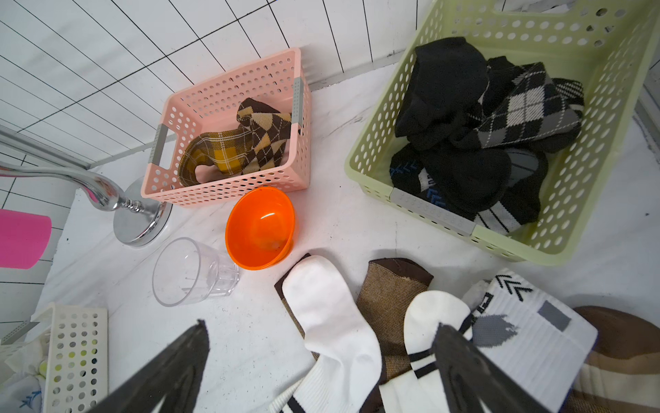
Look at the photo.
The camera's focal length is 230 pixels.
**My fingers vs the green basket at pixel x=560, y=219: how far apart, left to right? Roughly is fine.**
right by 21 cm

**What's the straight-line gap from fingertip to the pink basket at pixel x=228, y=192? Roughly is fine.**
34 cm

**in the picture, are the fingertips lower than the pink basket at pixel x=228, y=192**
yes

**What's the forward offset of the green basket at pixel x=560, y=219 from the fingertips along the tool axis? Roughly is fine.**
12 cm

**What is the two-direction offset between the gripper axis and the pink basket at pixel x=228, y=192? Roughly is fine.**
left by 16 cm; down by 7 cm

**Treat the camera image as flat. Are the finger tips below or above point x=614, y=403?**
above

